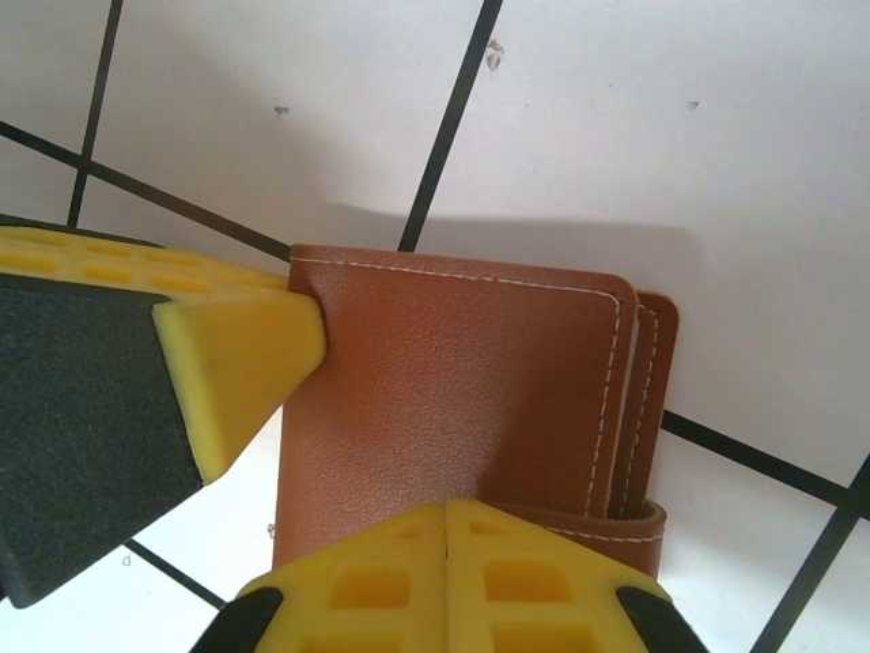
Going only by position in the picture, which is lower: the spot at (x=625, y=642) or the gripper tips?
the spot at (x=625, y=642)
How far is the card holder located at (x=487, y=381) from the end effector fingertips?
2.7 cm
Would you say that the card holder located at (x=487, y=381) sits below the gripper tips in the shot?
no
